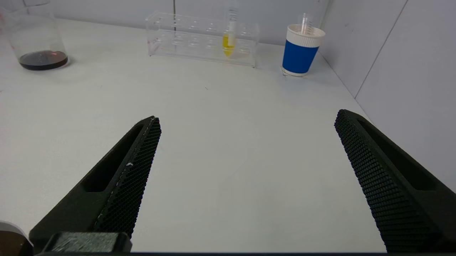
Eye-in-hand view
The estimated length of the cup located at (303, 43) is 8.9 centimeters.
The cup located at (303, 43) measures 6.3 centimeters across.
